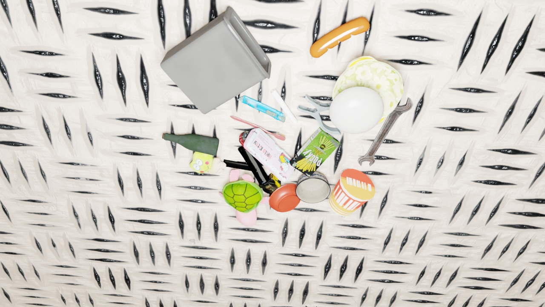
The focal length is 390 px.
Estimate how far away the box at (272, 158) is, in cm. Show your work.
Endpoints: (248, 133), (290, 176)
True span ≈ 18.8 cm
Apparent span = sqrt((290 - 248)^2 + (176 - 133)^2) = 60 px
Depth = focal length * true span / apparent span = 390 * 18.8 / 60 = 122.2 cm
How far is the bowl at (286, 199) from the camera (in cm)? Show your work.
Endpoints: (268, 199), (300, 199)
True span ≈ 10.8 cm
Apparent span = 300 - 268 = 32 px
Depth = focal length * true span / apparent span = 390 * 10.8 / 32 = 131.6 cm
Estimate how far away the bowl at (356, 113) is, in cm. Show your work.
Endpoints: (329, 110), (383, 110)
True span ≈ 14.8 cm
Apparent span = 383 - 329 = 54 px
Depth = focal length * true span / apparent span = 390 * 14.8 / 54 = 106.9 cm
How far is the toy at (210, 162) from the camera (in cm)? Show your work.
Endpoints: (191, 161), (224, 168)
True span ≈ 11.3 cm
Apparent span = sqrt((224 - 191)^2 + (168 - 161)^2) = 34 px
Depth = focal length * true span / apparent span = 390 * 11.3 / 34 = 129.6 cm
